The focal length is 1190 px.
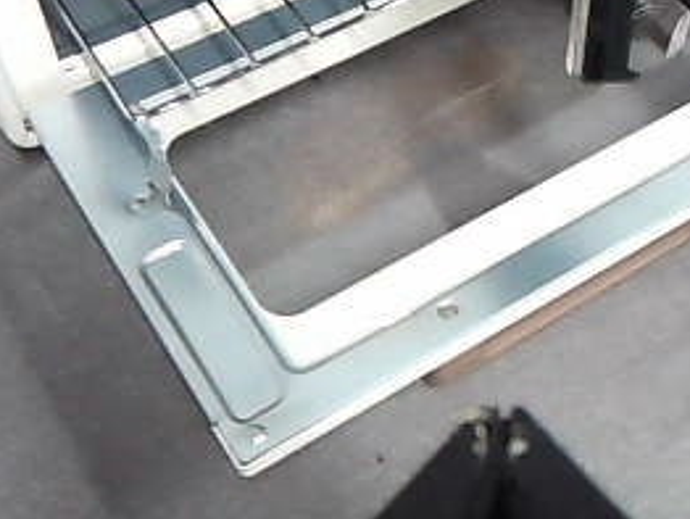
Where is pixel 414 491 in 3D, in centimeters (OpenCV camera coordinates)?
(0.6, 2.1, 10.9)

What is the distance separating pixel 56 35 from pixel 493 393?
0.683 ft

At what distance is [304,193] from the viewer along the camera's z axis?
475 mm

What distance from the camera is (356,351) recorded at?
1.292ft

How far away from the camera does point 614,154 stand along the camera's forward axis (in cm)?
43.4

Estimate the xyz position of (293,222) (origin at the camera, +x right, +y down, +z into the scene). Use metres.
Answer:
(-0.020, -0.014, 0.468)

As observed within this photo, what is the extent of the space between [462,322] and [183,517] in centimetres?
11.3

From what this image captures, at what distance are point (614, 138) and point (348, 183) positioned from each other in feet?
0.368

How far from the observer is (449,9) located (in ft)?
1.549

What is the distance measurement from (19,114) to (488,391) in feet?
0.633

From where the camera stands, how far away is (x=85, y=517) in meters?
0.412

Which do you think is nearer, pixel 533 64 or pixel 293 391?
pixel 293 391

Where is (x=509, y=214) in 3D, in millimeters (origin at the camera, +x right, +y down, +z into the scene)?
(58, -16, 421)

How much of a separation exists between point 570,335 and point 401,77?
137 mm

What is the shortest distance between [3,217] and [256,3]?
12.4 centimetres

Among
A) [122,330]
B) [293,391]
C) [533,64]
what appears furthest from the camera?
[533,64]

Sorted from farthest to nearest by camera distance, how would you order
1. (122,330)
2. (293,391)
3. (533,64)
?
(533,64) → (122,330) → (293,391)

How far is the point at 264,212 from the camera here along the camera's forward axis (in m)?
0.471

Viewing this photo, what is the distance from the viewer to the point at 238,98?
447mm

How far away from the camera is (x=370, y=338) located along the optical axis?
397 mm

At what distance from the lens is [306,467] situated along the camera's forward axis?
1.373 ft
